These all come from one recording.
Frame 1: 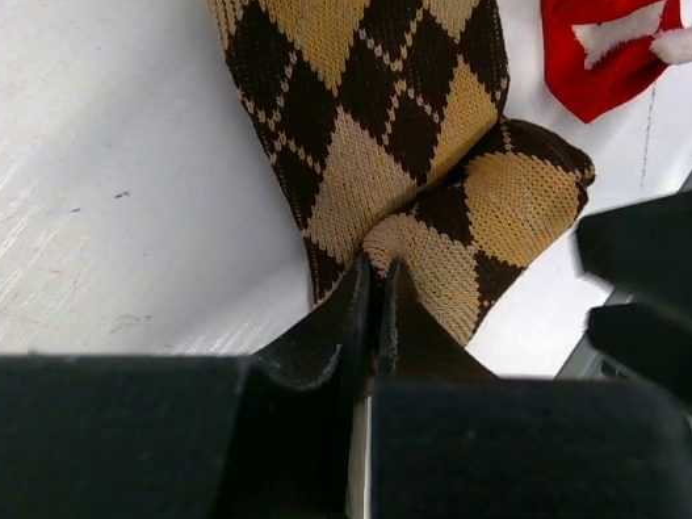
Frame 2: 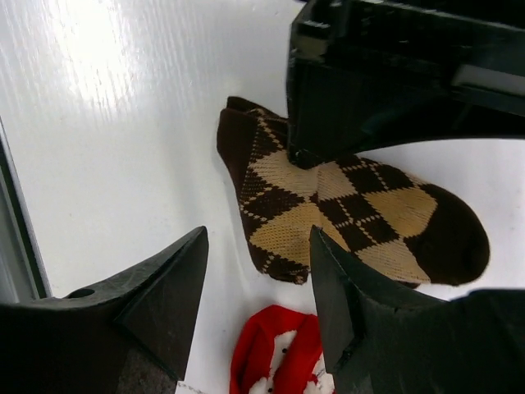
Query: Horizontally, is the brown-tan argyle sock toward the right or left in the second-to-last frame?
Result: right
